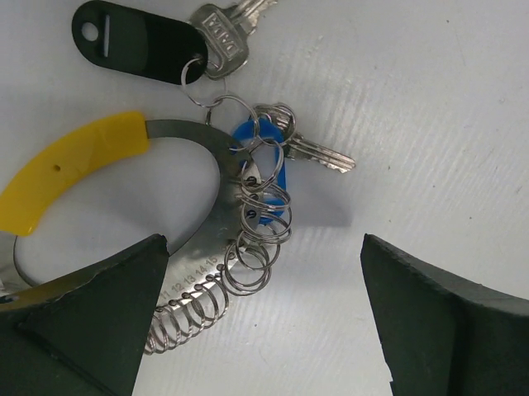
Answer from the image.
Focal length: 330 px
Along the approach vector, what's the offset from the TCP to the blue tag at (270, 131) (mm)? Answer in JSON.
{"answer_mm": 30}
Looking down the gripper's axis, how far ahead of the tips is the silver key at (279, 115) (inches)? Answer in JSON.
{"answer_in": 1.3}
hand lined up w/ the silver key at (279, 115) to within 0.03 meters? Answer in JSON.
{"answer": false}
